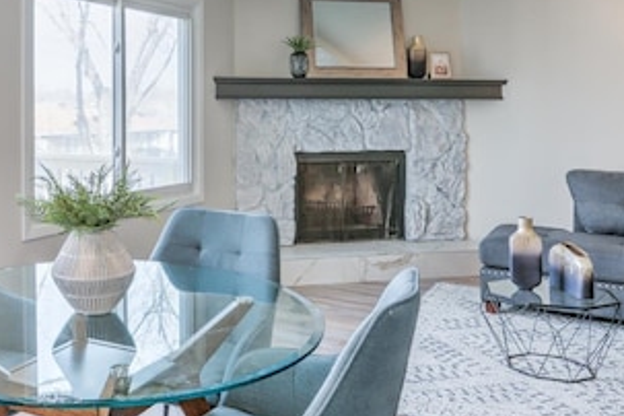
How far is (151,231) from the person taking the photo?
4376mm

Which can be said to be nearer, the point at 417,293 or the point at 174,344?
the point at 417,293

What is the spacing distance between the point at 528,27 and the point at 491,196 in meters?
1.44

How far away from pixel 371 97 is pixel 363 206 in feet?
3.17

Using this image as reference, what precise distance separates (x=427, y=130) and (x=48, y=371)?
463cm

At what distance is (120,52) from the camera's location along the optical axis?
162 inches

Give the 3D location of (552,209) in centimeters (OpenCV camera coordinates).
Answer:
(195, 0, 564)

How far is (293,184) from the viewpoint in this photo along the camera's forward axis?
546cm

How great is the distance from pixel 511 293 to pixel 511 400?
52cm

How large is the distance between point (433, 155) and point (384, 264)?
1102 mm

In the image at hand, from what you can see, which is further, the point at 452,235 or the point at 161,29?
the point at 452,235

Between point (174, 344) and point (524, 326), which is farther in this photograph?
point (524, 326)

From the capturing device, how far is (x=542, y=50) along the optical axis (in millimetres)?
5538

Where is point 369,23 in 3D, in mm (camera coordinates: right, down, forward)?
(472, -1572, 5578)

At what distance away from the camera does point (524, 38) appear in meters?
5.60

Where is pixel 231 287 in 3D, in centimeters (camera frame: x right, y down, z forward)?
(-30, 28, 235)

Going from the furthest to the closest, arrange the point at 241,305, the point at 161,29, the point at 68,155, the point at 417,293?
the point at 161,29 > the point at 68,155 > the point at 241,305 > the point at 417,293

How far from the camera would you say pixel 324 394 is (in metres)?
1.29

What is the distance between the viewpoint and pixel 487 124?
5808 mm

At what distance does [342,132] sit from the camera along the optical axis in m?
5.58

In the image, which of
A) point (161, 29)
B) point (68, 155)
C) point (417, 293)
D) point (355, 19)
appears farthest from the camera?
point (355, 19)

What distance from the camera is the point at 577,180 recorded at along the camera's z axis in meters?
4.92

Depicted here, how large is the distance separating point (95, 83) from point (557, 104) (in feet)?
12.1
